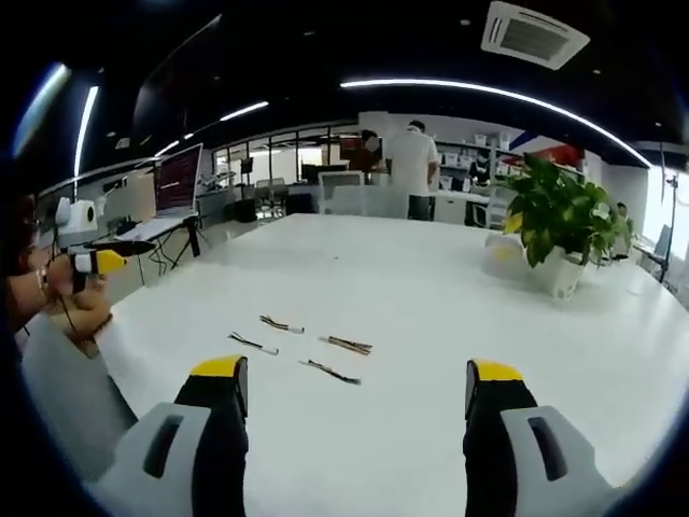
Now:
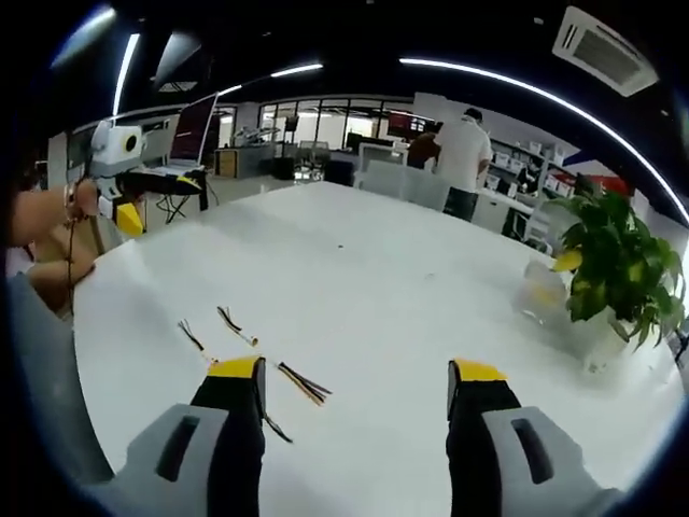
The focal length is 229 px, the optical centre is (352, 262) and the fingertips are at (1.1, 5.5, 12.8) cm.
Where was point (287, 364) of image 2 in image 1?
[334, 336]
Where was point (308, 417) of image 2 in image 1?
[363, 364]
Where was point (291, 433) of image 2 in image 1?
[355, 377]
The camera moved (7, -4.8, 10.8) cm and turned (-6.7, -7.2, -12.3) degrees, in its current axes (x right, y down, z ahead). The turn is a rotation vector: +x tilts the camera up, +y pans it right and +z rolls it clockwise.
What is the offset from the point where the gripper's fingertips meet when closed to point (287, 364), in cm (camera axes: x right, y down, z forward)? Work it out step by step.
In image 1: (334, 336)
Lens distortion: too large to triangulate
Depth by eye ≈ 24.3 cm
Right of the camera ≈ -7.7 cm
Down from the camera ≈ 12.0 cm
From the fingertips = (right, down, depth) - fingertips = (-7.7, 12.0, 24.3) - (1.1, 5.5, 12.8) = (-8.8, 6.5, 11.5) cm
Between the fingers? no
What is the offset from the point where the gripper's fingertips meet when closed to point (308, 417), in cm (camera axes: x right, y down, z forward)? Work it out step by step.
In image 1: (363, 364)
Lens distortion: too large to triangulate
Depth by eye ≈ 18.9 cm
Right of the camera ≈ -4.4 cm
Down from the camera ≈ 15.6 cm
From the fingertips = (right, down, depth) - fingertips = (-4.4, 15.6, 18.9) - (1.1, 5.5, 12.8) = (-5.5, 10.1, 6.1) cm
Between the fingers? no
